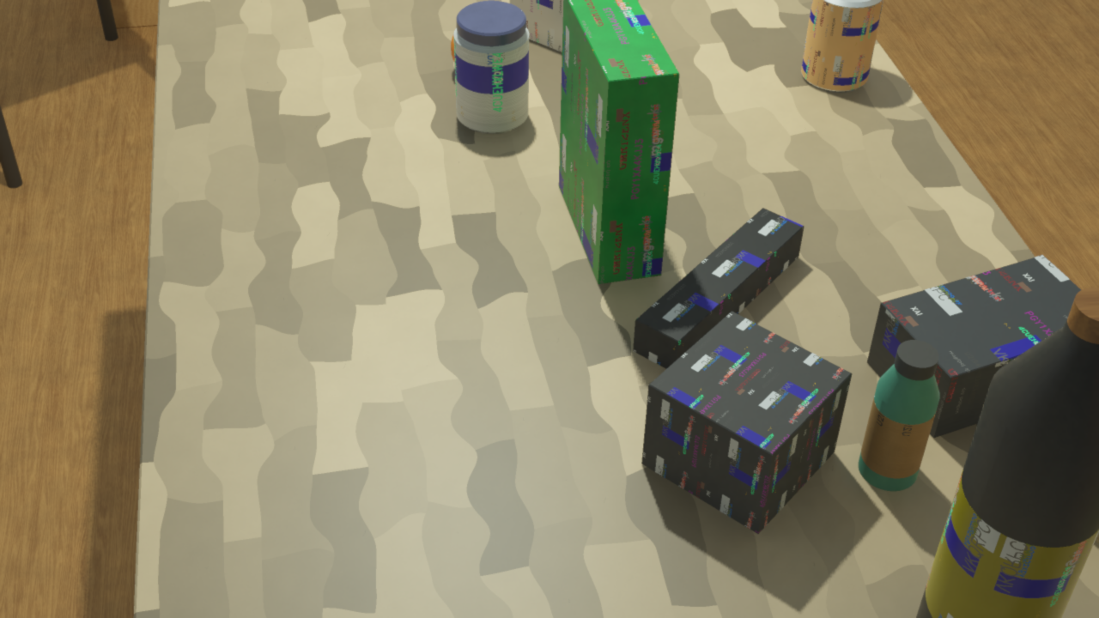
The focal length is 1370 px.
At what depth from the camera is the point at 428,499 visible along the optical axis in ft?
3.448

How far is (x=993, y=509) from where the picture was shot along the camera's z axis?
83.0 cm

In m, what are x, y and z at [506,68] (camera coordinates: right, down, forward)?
(-0.043, -0.242, 1.375)

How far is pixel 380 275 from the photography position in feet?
4.108

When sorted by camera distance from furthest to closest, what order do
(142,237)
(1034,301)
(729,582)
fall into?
(142,237)
(1034,301)
(729,582)

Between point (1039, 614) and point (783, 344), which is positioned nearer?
point (1039, 614)

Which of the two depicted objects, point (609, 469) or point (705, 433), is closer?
point (705, 433)

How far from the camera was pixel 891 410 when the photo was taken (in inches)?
39.96

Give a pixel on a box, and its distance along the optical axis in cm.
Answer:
(743, 420), 99.8 cm

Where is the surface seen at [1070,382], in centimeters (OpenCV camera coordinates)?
(29.3, 4.1, 77.0)

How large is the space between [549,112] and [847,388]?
546mm

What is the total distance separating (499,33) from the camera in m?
1.351

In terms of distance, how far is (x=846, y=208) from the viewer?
134.2 centimetres

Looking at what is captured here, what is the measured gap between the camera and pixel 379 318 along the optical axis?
1208 mm

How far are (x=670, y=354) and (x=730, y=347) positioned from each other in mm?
101

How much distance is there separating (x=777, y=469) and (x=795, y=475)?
4.7 centimetres

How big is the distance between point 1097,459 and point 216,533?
0.617m

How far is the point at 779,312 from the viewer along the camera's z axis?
4.015ft
